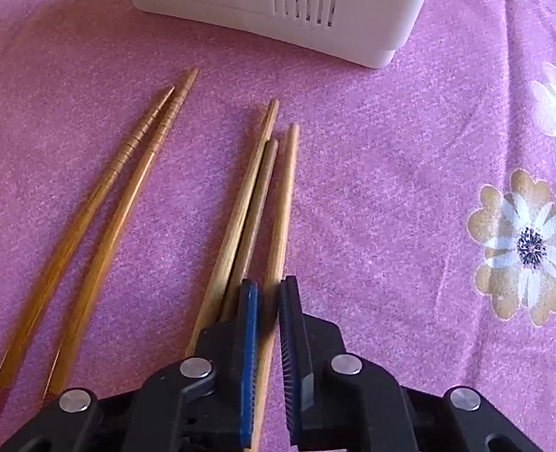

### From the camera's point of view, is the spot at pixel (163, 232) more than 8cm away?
Yes

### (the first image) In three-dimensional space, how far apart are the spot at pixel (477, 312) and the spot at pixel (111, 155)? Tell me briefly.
15.6cm or so.

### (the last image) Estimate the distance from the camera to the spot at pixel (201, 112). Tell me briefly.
The depth is 14.8cm.

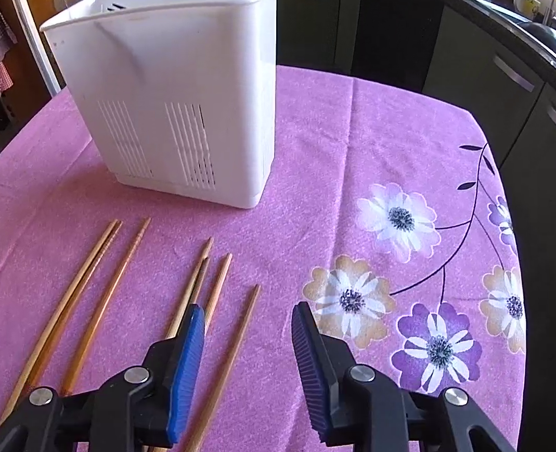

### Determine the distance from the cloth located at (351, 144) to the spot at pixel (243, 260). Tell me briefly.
Around 15.6cm.

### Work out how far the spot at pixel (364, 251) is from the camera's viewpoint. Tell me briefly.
22.4cm.

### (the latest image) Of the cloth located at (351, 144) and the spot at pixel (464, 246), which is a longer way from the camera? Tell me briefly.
The cloth located at (351, 144) is deeper.

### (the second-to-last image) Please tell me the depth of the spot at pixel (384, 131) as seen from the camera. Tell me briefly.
About 14.6cm from the camera.

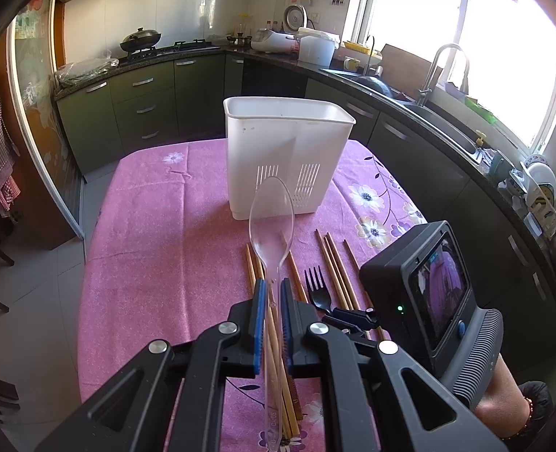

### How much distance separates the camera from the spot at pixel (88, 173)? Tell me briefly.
122.7cm, roughly.

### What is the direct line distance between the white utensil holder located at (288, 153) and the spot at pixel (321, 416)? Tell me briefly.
It's about 28.4cm.

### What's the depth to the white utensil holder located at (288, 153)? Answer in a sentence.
The camera is 23.5cm from the white utensil holder located at (288, 153).

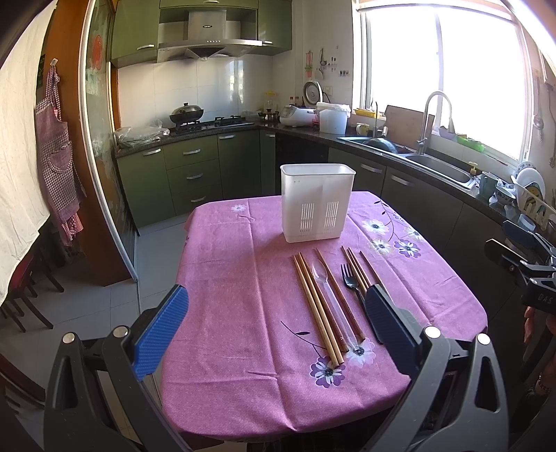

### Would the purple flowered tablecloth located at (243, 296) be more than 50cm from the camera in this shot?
No

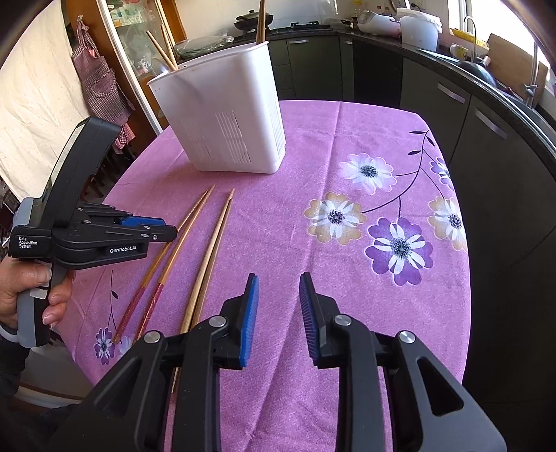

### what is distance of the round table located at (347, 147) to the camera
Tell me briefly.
Looks like 27.1cm.

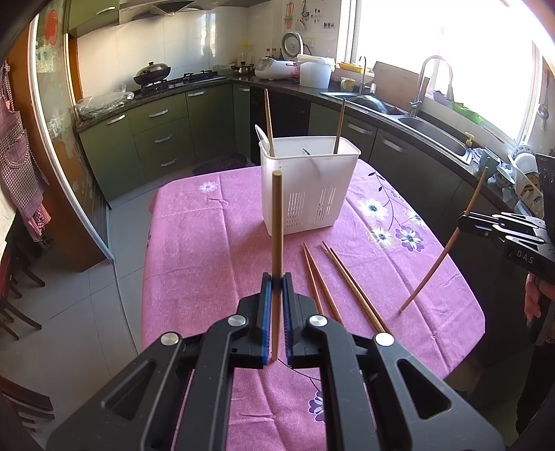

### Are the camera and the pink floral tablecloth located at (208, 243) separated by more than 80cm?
No

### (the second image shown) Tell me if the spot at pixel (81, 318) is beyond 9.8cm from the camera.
Yes

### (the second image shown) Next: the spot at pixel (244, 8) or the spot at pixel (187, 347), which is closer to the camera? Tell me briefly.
The spot at pixel (187, 347) is in front.

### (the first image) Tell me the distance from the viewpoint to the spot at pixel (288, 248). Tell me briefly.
I'd say 13.5cm.

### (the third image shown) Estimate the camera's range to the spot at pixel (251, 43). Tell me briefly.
It's about 109.8cm away.

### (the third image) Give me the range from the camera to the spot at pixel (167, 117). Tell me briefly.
The spot at pixel (167, 117) sits about 139.8cm away.

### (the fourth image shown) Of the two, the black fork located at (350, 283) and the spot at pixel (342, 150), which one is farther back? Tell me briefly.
the spot at pixel (342, 150)

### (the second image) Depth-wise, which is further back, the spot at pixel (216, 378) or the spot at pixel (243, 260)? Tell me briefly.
The spot at pixel (243, 260), by depth.

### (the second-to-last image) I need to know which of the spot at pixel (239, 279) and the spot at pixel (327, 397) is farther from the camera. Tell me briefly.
Probably the spot at pixel (239, 279).

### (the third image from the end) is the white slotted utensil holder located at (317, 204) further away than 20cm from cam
Yes

